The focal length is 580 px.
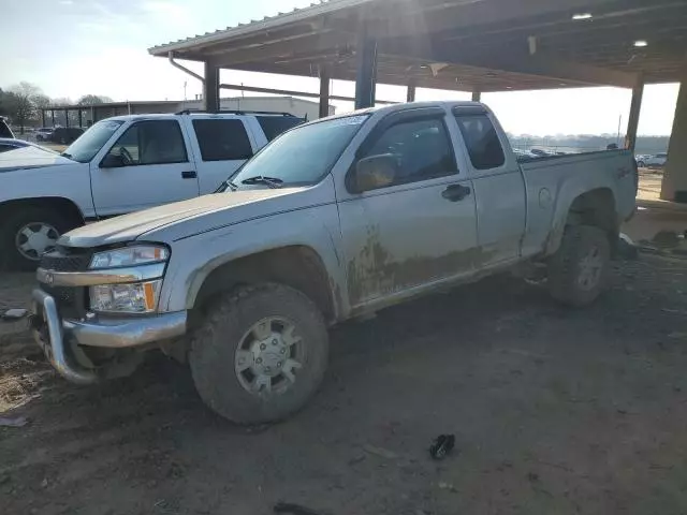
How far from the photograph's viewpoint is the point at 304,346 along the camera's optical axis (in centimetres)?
351

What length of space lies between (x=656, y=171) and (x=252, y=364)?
43049 mm

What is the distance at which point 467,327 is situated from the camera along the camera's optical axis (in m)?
5.21

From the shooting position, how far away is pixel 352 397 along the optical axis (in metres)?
3.85

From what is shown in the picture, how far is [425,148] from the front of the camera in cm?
439

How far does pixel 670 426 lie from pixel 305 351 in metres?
2.22

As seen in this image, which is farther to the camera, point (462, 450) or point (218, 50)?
point (218, 50)

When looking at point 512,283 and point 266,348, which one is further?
point 512,283

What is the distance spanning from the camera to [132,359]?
11.3 feet

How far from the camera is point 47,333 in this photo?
11.0ft

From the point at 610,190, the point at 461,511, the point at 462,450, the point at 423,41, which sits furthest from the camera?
the point at 423,41

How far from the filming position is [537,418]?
3506 millimetres

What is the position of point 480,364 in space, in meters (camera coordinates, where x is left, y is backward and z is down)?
(-1.04, -4.38, 0.81)

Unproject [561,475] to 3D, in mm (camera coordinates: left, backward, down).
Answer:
(-1107, -2916, 1107)

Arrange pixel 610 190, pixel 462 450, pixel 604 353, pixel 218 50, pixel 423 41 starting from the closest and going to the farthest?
1. pixel 462 450
2. pixel 604 353
3. pixel 610 190
4. pixel 423 41
5. pixel 218 50

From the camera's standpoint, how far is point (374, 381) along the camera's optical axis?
4.09 meters

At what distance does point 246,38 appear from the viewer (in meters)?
11.8

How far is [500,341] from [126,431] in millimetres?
3009

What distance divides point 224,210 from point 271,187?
2.35ft

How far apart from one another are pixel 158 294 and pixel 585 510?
233cm

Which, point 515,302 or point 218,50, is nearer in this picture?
point 515,302

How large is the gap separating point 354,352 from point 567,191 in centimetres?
248

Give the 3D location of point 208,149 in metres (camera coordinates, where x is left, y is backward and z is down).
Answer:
(1.82, -7.77, -1.46)
